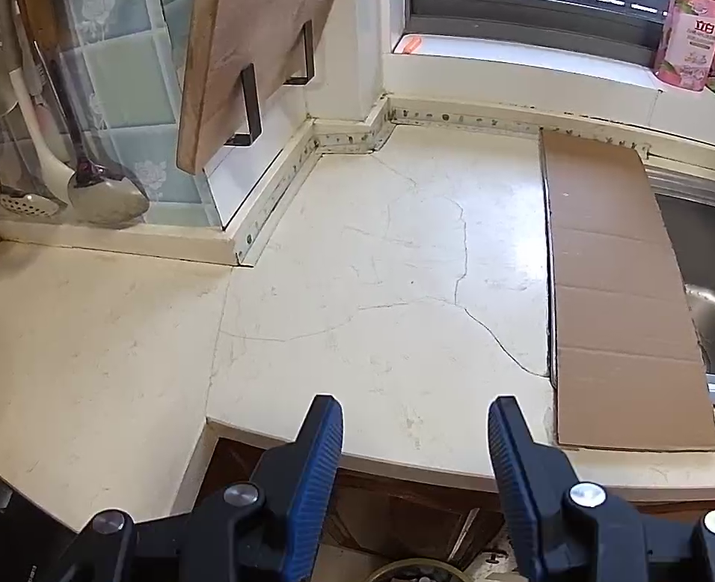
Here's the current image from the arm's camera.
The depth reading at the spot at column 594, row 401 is thirty-nine centimetres.
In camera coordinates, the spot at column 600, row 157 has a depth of sixty-seven centimetres.
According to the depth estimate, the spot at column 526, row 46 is seventy-four centimetres from the camera.
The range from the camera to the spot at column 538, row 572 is six centimetres.
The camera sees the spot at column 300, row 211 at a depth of sixty-four centimetres.
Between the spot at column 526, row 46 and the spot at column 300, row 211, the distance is fifty-three centimetres.
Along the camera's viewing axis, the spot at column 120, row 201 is fifty-four centimetres out.
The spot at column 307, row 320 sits fifty-one centimetres from the camera.
